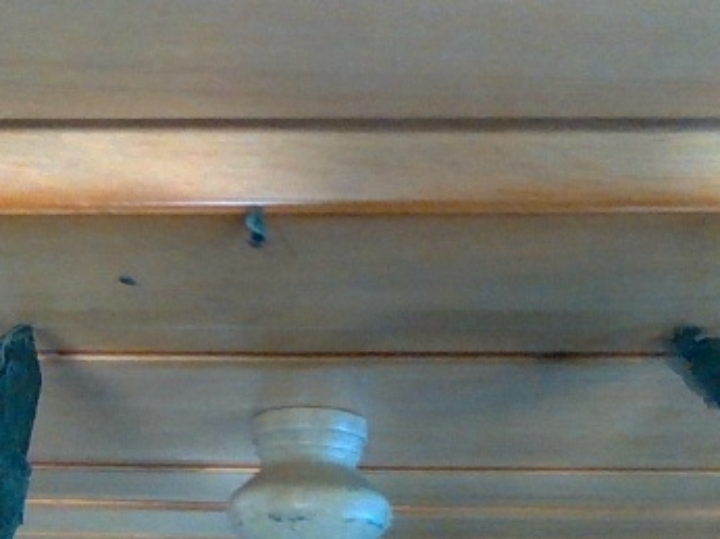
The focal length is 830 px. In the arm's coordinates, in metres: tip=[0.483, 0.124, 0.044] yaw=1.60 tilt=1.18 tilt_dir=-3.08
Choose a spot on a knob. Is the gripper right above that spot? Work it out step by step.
Knob: at (311, 502)
Going straight down, the gripper lands at: (359, 345)
Error right in the image ≈ -0.007 m
Error up in the image ≈ -0.012 m
Image right, in the arm's axes = (cos(yaw), sin(yaw)) = (cos(1.60), sin(1.60)) = (-0.029, 1.000)
Image up, in the arm's axes = (-sin(yaw), cos(yaw)) = (-1.000, -0.029)
Move = error right * image right + error up * image up = -0.007 * (-0.029, 1.000) + (-0.012) * (-1.000, -0.029) = (0.012, -0.007) m
Goal = tip + move = (0.483, 0.124) + (0.012, -0.007) = (0.495, 0.117) m
Length of the move = sqrt(0.012^2 + (-0.007)^2) = 0.014 m
Lined up (within 0.02 m)? 0.014 < 0.02, so yes
